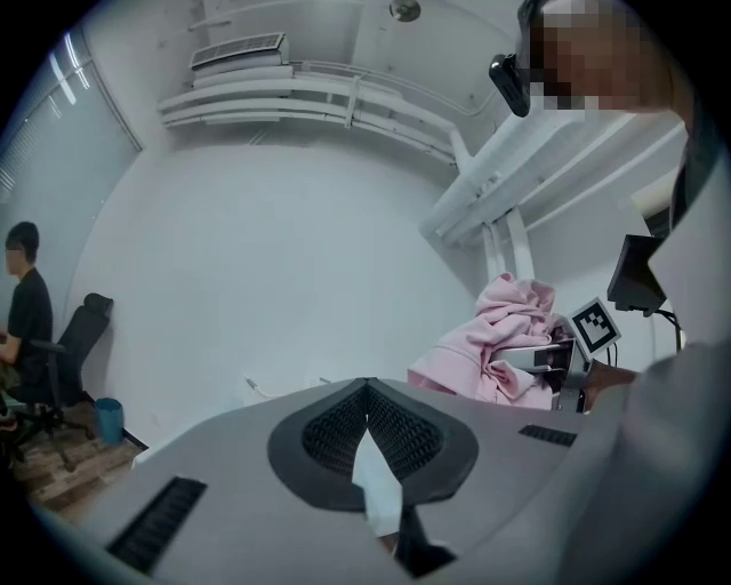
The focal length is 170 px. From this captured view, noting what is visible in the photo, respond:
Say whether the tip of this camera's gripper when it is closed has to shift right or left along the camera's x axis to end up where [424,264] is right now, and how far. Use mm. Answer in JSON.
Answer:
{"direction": "right", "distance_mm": 385}

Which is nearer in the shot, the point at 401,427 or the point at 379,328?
the point at 401,427

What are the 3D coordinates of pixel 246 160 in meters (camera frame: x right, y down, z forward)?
(-0.982, -1.079, 1.031)

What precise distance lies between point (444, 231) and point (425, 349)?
860 millimetres

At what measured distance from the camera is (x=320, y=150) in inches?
46.81

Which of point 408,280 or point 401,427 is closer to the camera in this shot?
point 401,427

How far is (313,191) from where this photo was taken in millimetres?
1078

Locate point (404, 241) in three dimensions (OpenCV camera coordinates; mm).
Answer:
(262, -348, 1137)

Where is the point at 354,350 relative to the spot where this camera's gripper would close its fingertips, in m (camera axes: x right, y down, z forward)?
(-0.072, 0.261, 0.797)

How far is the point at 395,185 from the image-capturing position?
49.26 inches

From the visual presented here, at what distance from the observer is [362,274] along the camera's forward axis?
1.014 metres

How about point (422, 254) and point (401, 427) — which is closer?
point (401, 427)

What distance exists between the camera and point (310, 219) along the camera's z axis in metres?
1.022

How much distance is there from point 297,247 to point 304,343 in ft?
1.815

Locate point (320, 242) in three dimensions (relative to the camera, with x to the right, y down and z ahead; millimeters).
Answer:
(-279, -301, 1002)

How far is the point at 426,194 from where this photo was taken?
4.283ft

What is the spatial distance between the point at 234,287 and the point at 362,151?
4.861 feet

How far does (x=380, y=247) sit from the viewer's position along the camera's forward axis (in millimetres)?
1084

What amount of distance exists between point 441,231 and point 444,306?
575mm

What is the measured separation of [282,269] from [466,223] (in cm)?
120.9

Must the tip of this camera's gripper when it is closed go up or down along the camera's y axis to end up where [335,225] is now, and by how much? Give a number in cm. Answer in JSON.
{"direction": "up", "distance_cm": 48.1}

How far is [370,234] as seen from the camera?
1089 mm

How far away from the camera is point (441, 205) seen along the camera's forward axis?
38.20 inches

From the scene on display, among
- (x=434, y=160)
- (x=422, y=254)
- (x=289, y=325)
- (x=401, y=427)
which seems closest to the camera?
(x=401, y=427)

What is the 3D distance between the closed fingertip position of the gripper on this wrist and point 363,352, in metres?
0.851

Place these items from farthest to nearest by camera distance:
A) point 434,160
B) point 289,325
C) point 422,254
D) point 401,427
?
point 434,160 → point 422,254 → point 289,325 → point 401,427

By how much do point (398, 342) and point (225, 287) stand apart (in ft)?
3.426
